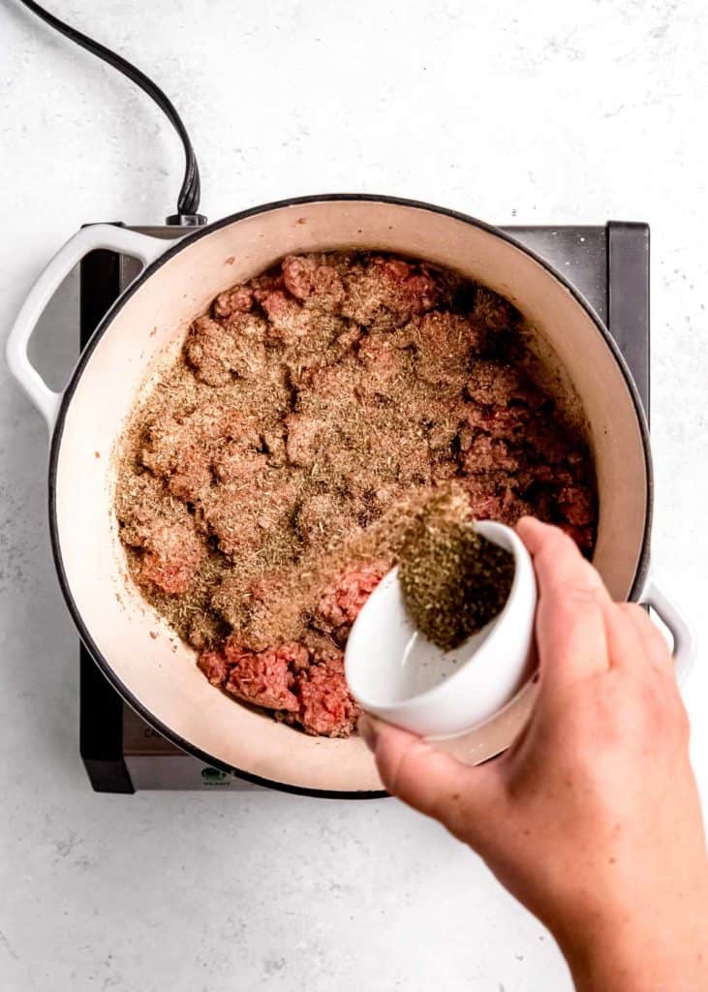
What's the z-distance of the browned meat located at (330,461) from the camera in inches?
30.1
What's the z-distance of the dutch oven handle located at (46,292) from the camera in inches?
27.5
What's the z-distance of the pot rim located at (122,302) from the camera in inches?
27.3
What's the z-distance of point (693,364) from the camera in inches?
32.9
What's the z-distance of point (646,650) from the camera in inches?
22.8
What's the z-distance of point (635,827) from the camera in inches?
22.0
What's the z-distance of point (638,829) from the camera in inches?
22.0
